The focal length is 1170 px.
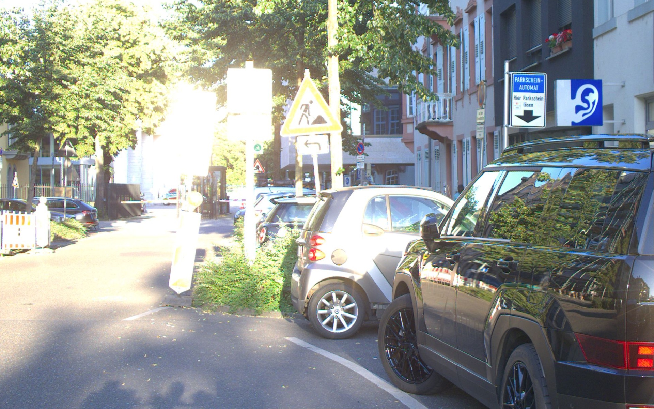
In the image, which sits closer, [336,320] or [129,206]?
[336,320]

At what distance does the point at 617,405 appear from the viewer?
16.0 ft

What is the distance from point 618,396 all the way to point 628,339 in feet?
0.86

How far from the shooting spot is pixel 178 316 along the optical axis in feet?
46.8

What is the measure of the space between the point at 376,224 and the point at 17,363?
3780 millimetres

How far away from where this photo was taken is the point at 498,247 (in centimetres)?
657

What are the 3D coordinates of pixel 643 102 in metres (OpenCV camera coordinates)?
(5.41, -1.65, 19.80)

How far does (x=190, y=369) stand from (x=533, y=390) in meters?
4.57

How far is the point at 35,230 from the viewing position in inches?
1236

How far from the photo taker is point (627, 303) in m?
4.79

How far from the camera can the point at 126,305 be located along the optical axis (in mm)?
15788

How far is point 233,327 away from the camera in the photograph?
12.9 metres

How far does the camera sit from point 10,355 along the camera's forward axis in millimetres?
10540

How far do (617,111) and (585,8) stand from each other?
2.23 metres

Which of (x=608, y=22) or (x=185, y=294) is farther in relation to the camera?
(x=608, y=22)

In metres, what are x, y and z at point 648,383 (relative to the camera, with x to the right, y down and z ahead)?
(1.32, 0.74, 4.77)

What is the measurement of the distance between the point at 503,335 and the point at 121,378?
13.3 feet

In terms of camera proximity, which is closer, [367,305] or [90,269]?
[367,305]

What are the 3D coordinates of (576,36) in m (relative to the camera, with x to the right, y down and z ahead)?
(5.01, -3.24, 23.22)

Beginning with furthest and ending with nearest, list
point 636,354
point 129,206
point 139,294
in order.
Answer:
point 129,206 > point 139,294 > point 636,354

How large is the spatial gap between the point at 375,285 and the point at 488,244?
16.6 ft

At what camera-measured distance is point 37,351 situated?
10.8 m

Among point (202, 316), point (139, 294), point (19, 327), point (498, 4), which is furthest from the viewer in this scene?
point (498, 4)
